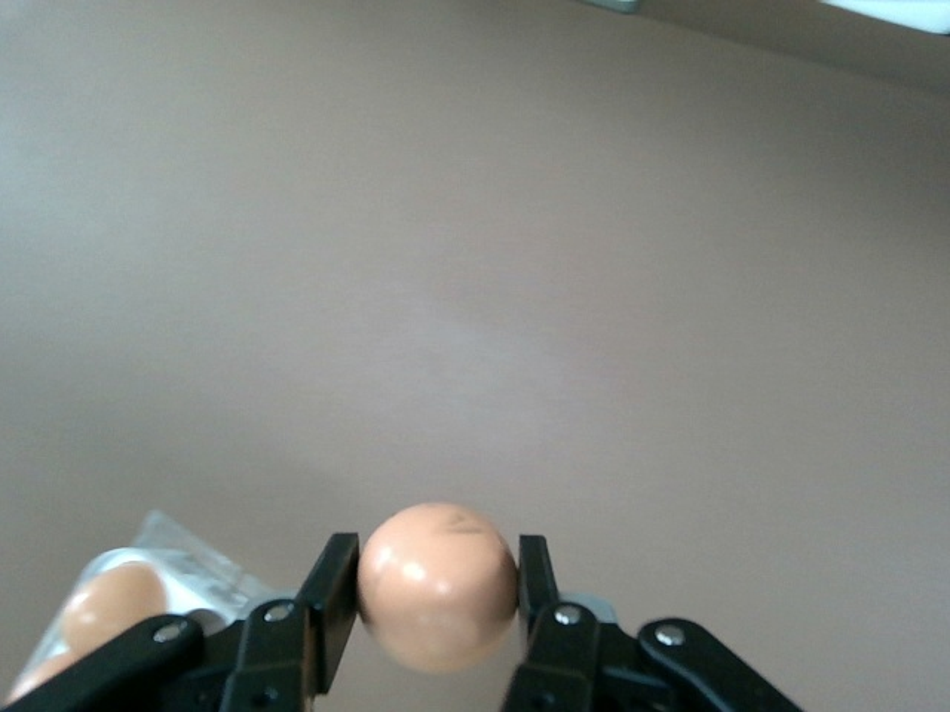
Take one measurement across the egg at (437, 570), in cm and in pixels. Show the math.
Physical span ≈ 4.0 cm
Edge pixels: (437, 503), (437, 672)
Span in the image = 672 - 503 = 169 px
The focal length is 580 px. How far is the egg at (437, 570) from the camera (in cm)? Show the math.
Depth = focal length * physical span / span in the image = 580 * 4.0 / 169 = 13.7 cm
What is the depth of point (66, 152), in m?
0.431
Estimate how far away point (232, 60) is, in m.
0.430
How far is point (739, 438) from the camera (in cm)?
29.5
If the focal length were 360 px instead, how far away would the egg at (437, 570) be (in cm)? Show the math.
Depth = focal length * physical span / span in the image = 360 * 4.0 / 169 = 8.5 cm
